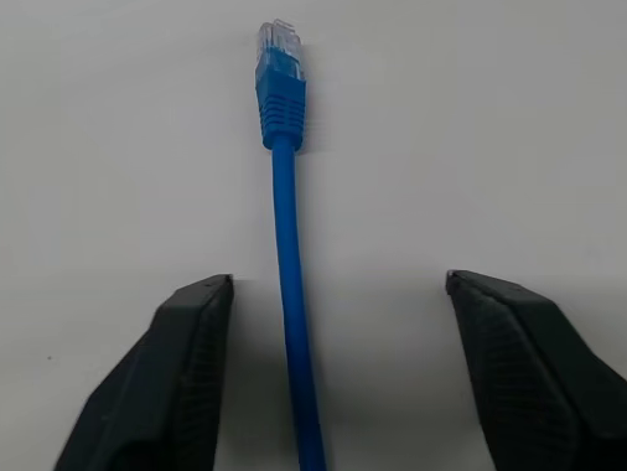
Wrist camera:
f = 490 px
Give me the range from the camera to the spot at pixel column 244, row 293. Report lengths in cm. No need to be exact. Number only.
10
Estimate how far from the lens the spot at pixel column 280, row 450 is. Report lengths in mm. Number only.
91
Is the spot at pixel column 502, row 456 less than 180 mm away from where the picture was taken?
yes
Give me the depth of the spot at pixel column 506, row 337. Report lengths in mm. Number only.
75
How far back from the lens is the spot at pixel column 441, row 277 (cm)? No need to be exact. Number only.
11
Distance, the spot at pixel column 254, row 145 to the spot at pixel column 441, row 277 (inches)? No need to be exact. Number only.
2
